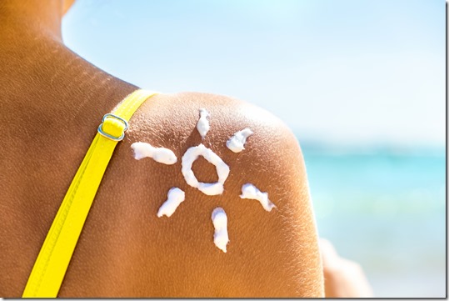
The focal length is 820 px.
Prompt: To grasp the dab of sunscreen @ x=211, y=159, what opening width is needed? Measure in cm.
Response: ~2.4 cm.

Prompt: i need the depth for the dab of sunscreen @ x=211, y=159
Measure in cm.
Response: ~48.2 cm.

Prompt: In the real world, how wide is the yellow swimsuit strap @ x=79, y=202? Measure in cm.
Response: ~1.5 cm.

